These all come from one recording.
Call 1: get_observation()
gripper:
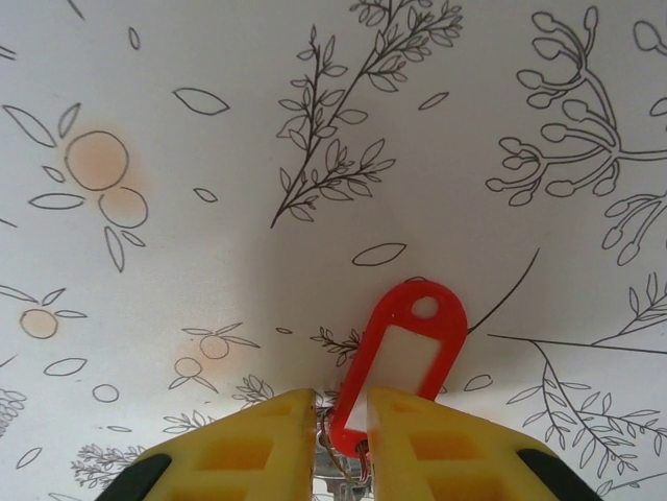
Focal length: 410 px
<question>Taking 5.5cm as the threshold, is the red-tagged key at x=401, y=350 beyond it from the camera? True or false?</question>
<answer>true</answer>
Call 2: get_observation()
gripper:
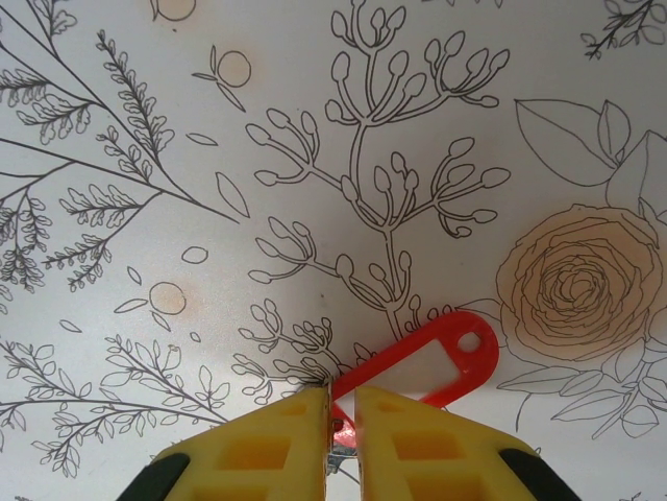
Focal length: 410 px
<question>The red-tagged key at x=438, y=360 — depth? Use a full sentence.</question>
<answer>The red-tagged key at x=438, y=360 has a depth from the camera of 10.0cm.</answer>
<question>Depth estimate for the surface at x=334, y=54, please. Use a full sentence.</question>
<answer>The distance from the camera to the surface at x=334, y=54 is 8.0cm.</answer>
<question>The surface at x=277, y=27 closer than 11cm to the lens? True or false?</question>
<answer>true</answer>
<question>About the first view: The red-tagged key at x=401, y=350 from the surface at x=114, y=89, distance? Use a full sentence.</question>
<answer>Measured in 3D, the distance from the red-tagged key at x=401, y=350 to the surface at x=114, y=89 is 7.9cm.</answer>
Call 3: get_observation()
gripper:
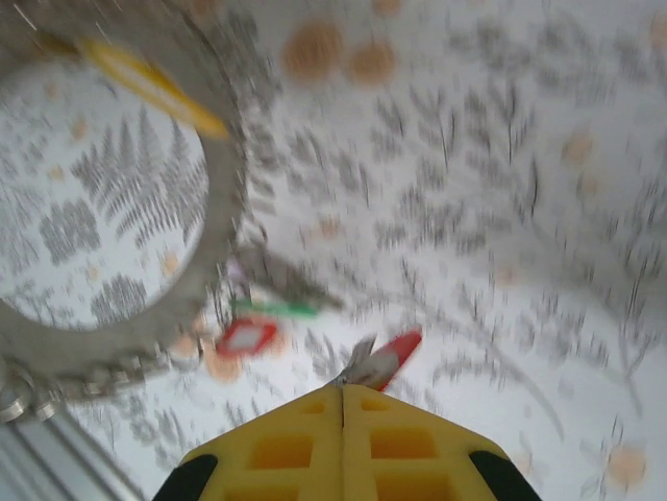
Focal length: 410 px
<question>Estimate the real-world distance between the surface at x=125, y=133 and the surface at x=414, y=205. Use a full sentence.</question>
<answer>The distance from the surface at x=125, y=133 to the surface at x=414, y=205 is 23.3cm.</answer>
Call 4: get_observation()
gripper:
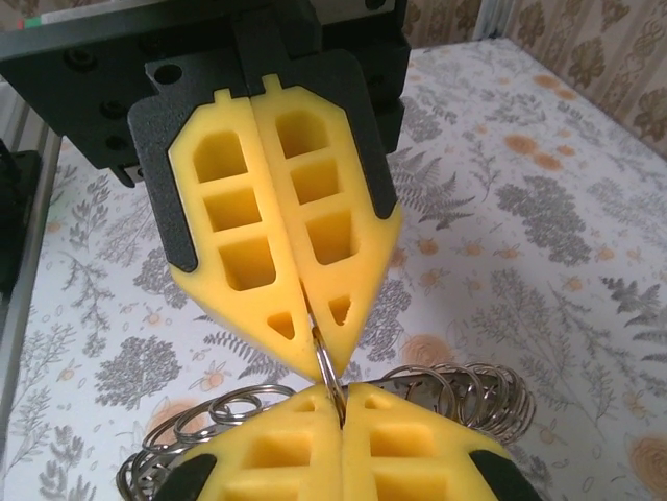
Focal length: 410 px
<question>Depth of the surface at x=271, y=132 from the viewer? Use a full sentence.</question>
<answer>The depth at the surface at x=271, y=132 is 8.9cm.</answer>
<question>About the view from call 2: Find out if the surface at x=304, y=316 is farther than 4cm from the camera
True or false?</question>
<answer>true</answer>
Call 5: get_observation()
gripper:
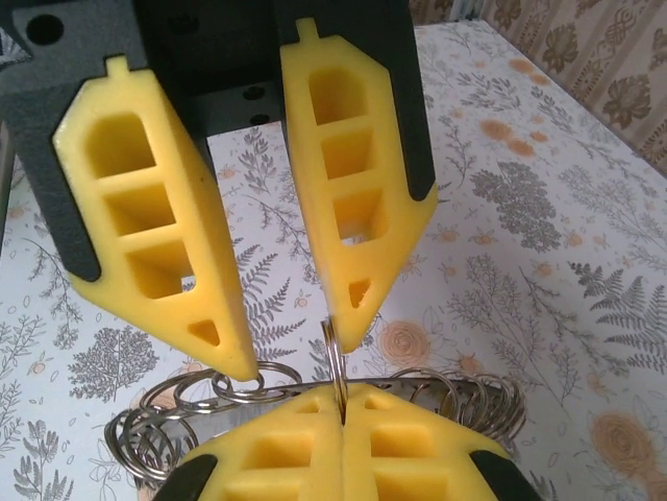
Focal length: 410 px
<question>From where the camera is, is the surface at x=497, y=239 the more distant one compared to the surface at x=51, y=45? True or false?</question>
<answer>true</answer>
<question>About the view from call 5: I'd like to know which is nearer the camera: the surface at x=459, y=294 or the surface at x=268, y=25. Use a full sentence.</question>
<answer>Of the two, the surface at x=459, y=294 and the surface at x=268, y=25, the one nearest the camera is the surface at x=268, y=25.</answer>
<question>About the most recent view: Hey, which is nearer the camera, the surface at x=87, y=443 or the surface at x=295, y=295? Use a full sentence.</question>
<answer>Of the surface at x=87, y=443 and the surface at x=295, y=295, the lower depth value goes to the surface at x=87, y=443.</answer>
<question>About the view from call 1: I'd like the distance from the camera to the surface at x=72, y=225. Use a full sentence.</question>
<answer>The distance between the lens and the surface at x=72, y=225 is 8.4cm.</answer>
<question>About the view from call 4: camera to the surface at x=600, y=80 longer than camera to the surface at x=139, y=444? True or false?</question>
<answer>true</answer>
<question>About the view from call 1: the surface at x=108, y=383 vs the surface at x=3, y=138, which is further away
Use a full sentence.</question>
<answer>In terms of distance to the camera, between the surface at x=108, y=383 and the surface at x=3, y=138 the larger belongs to the surface at x=108, y=383.</answer>
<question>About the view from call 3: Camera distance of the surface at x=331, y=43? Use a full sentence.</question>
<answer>The surface at x=331, y=43 appears at a camera distance of 24.6cm.</answer>
